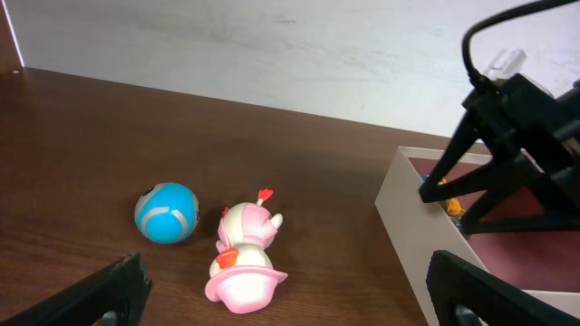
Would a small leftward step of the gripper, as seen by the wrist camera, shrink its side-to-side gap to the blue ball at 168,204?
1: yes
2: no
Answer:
1
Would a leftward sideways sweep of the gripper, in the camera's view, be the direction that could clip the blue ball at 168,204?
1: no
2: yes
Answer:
2
